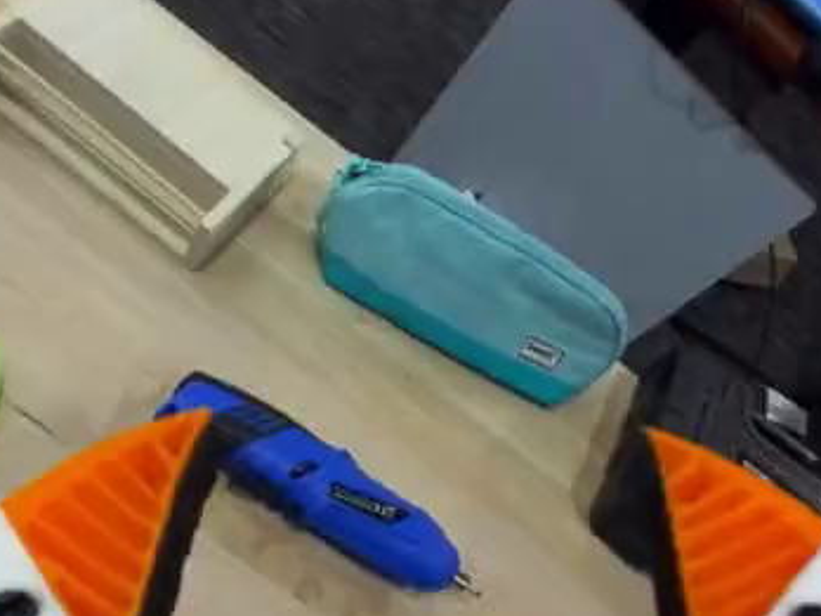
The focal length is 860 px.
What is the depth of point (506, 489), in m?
0.613
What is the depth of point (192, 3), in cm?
193.3
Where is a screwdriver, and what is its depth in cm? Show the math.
Position in the image: (314, 501)
Edge pixels: (168, 394), (466, 577)
Size in pixels = sqrt((466 - 168)^2 + (577 - 394)^2) = 350 px
Real size: about 21.0 cm
Depth = focal length * real size / size in pixels = 860 * 21.0 / 350 = 51.6 cm
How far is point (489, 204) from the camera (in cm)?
178.3
